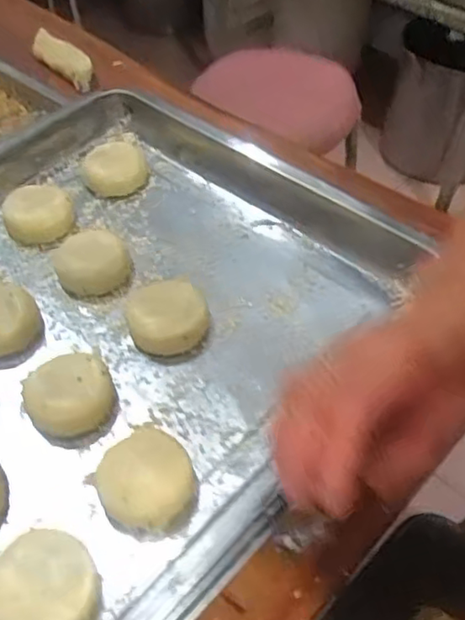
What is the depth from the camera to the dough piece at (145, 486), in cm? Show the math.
Opposite edges: (145, 425), (145, 532)
Physical span across the view ~ 6.6 cm
Span in the image = 532 - 425 = 107 px
Focal length ~ 620 px
Depth = focal length * physical span / span in the image = 620 * 6.6 / 107 = 38.2 cm
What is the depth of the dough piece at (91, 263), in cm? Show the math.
Opposite edges: (51, 263), (132, 263)
Physical span across the view ~ 6.5 cm
Span in the image = 132 - 51 = 81 px
Depth = focal length * physical span / span in the image = 620 * 6.5 / 81 = 49.8 cm
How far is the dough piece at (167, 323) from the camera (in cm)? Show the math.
Opposite edges: (124, 317), (210, 317)
Physical span across the view ~ 6.4 cm
Span in the image = 210 - 124 = 86 px
Depth = focal length * physical span / span in the image = 620 * 6.4 / 86 = 46.1 cm
